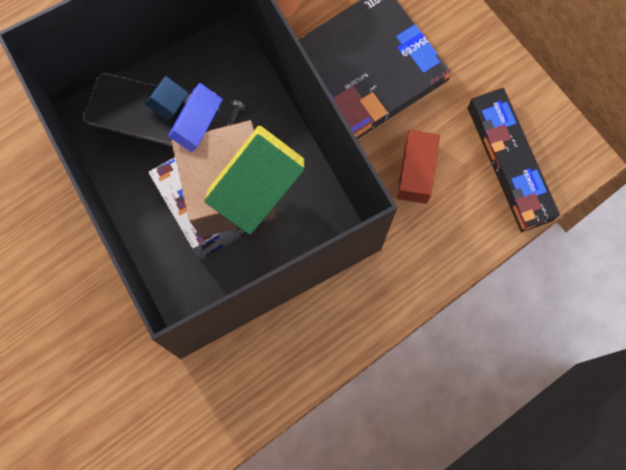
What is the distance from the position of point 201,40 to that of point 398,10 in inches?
10.93

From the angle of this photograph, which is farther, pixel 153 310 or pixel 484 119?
pixel 484 119

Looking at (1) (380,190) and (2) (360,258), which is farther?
(2) (360,258)

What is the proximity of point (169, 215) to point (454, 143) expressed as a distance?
40.0 centimetres

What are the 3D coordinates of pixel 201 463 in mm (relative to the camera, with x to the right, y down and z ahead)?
(-140, 288, 1138)

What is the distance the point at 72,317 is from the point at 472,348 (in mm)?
1074

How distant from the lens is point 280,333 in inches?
46.32

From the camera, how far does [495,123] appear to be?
1.21 m

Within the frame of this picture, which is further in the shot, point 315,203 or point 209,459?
point 315,203

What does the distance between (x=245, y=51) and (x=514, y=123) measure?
384 mm

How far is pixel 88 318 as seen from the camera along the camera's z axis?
3.869 ft

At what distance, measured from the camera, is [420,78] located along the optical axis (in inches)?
48.31

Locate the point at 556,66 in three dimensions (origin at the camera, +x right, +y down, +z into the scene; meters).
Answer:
(0.438, -0.304, 1.628)

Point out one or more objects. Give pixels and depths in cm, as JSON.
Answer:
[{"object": "box", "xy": [513, 160], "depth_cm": 119.5}, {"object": "cube", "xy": [166, 98], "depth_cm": 111.9}]

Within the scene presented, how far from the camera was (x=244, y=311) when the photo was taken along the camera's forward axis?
1.09 m

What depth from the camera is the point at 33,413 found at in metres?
1.15

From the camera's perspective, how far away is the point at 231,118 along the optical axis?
1.23 meters

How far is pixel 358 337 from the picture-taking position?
1.18 m
